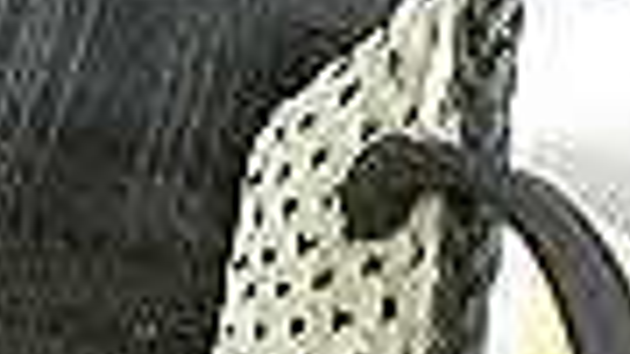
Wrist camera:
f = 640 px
How far back from the lens is the spot at (322, 343)?

About 19.2 cm from the camera.

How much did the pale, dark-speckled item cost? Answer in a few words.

Can't tell from the photo.

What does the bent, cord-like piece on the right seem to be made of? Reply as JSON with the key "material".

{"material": "probably plastic or rubber"}

nearer the camera? the spot at pixel (513, 194) or the spot at pixel (109, 329)

The closer one is the spot at pixel (513, 194).

What's the z-distance of the spot at pixel (421, 166) from the camera?

Approximately 14.6 cm.

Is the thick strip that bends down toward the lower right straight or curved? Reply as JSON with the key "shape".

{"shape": "curved"}

